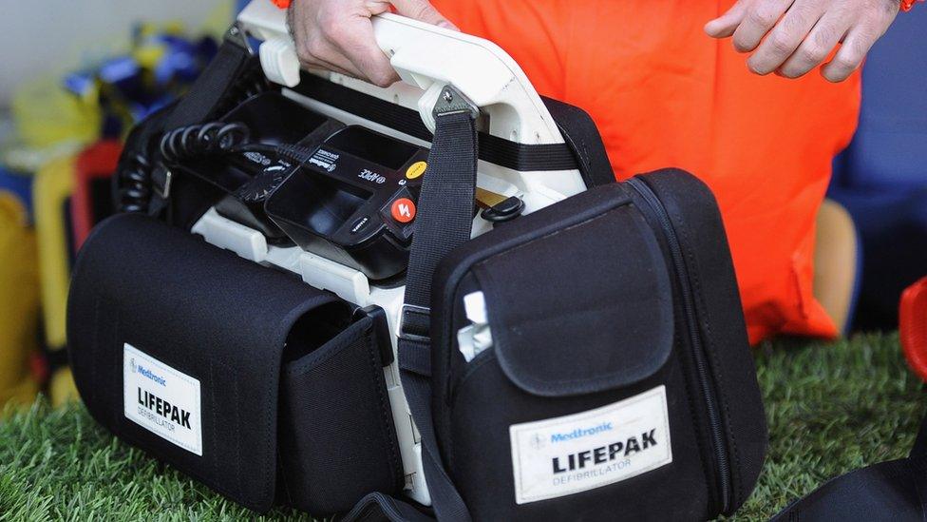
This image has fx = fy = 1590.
| estimated depth of the black zipper near (693,335) | 1031 millimeters |
| true distance the black zipper near (693,335) to the black carrying case near (542,360) | 109 millimeters |
| distance camera to the black padded case pocket near (589,372) | 992 millimeters |
| dist the case flap pocket near (187,351) to the black coiled cable near (202,140) | 198 millimeters |
| viewer distance to point (808,142) | 1258 millimeters |
| point (445,203)–the black padded case pocket near (589,372) distance | 156 millimeters |
| camera depth of the black coiled cable near (202,140) | 1221 millimeters |
| the black carrying case near (542,360) camera distance | 989 millimeters |
